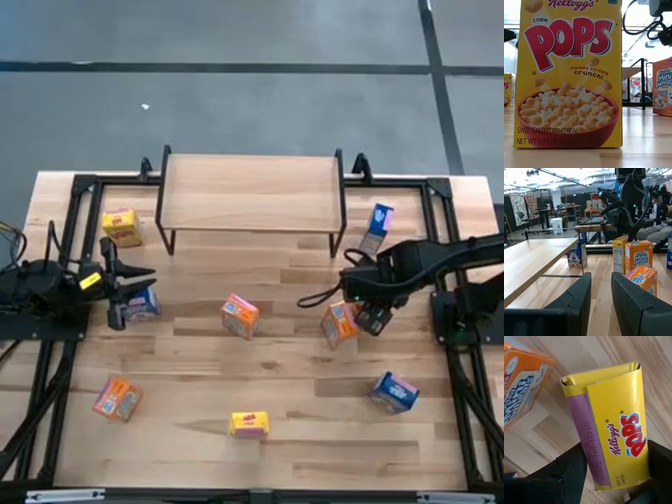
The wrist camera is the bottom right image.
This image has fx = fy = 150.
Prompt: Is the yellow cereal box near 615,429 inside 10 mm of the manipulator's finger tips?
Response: No.

